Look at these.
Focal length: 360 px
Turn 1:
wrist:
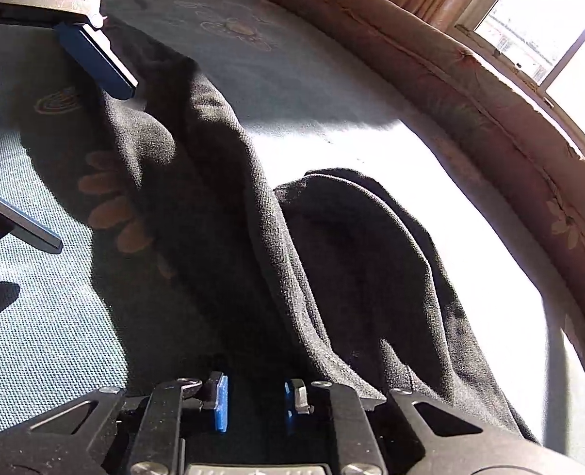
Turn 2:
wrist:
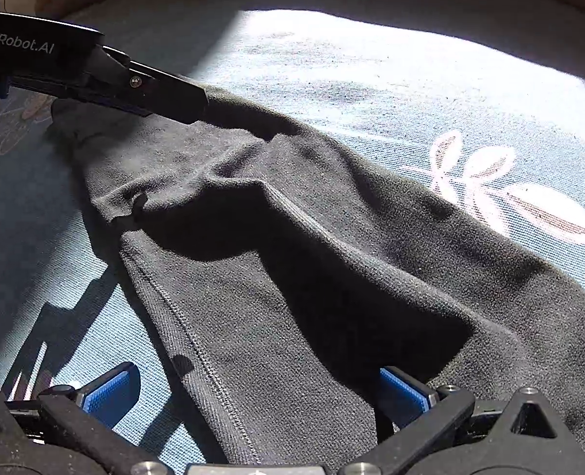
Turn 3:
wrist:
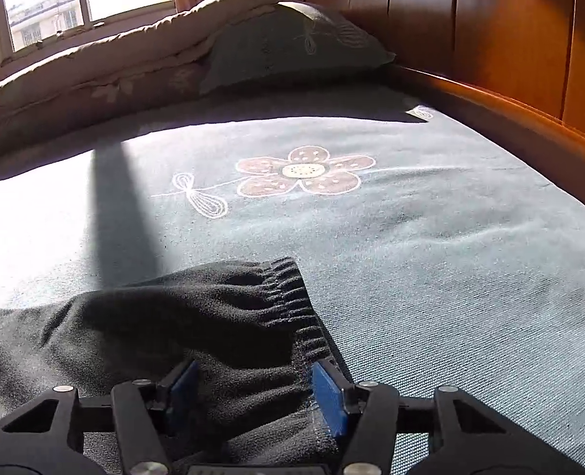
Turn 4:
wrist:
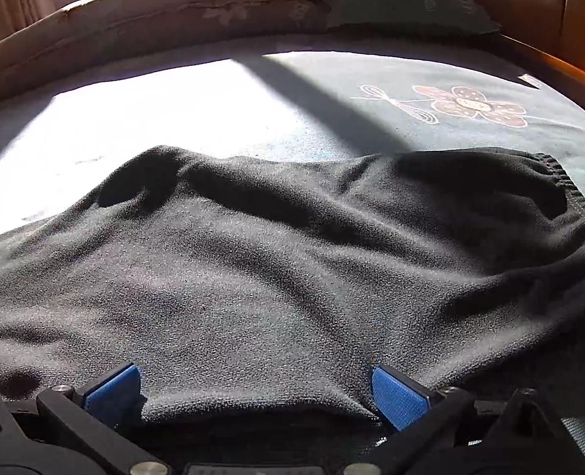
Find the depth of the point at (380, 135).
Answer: About 29.6 centimeters.
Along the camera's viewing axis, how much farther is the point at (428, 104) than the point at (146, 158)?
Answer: Something like 13.7 centimeters.
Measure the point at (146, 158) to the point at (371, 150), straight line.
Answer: They're about 16.6 centimeters apart.
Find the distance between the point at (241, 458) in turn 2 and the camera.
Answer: It's 12.0 centimeters away.
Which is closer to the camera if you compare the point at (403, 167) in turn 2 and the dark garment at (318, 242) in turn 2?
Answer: The dark garment at (318, 242) in turn 2 is closest.
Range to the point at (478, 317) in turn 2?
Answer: About 12.1 centimeters.
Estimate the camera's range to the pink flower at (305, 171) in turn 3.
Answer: Depth: 35.9 centimeters.
